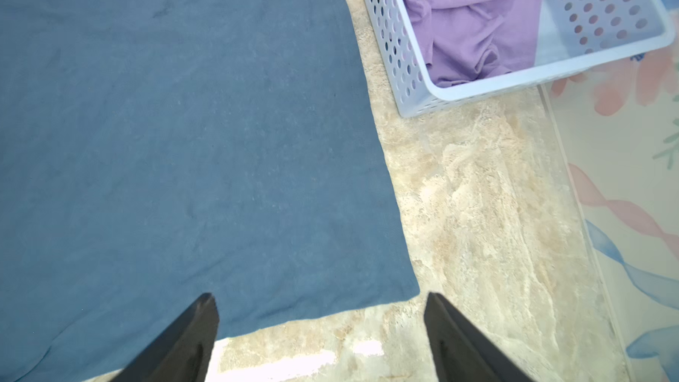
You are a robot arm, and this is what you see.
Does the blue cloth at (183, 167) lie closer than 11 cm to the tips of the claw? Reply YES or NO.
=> NO
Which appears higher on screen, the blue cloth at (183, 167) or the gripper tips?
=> the blue cloth at (183, 167)
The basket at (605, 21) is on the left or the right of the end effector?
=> right
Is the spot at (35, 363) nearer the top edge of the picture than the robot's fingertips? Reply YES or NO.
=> NO
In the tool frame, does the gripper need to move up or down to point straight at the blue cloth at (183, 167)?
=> down
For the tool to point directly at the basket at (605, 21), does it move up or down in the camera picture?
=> up
